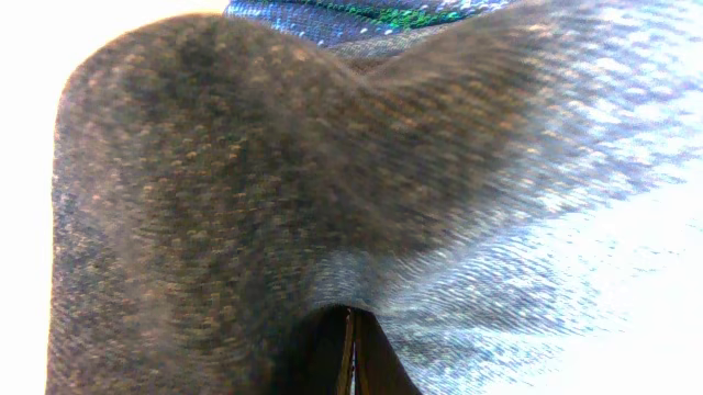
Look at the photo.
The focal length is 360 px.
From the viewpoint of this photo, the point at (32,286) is 19.9 cm away.
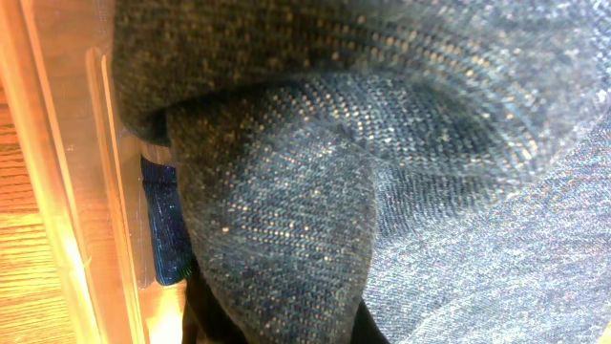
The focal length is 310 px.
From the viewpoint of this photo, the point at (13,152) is 18.5 cm away.
